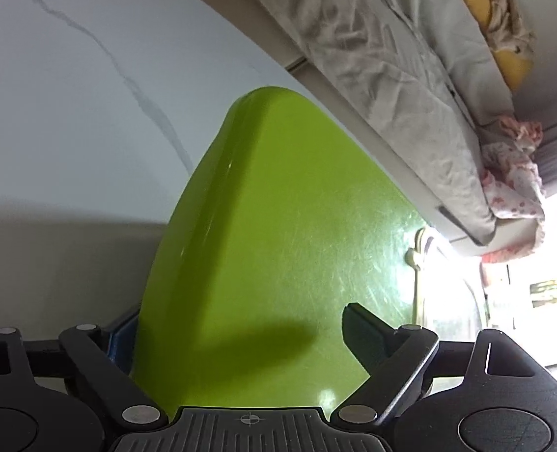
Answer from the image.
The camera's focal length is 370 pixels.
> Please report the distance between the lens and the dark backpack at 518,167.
not in view
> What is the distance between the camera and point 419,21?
1.28 m
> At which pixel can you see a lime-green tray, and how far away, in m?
288,239, 0.14 m
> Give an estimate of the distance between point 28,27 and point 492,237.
1.67 m
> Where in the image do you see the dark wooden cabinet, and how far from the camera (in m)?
not in frame
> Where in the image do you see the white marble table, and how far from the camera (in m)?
3,117, 0.20 m
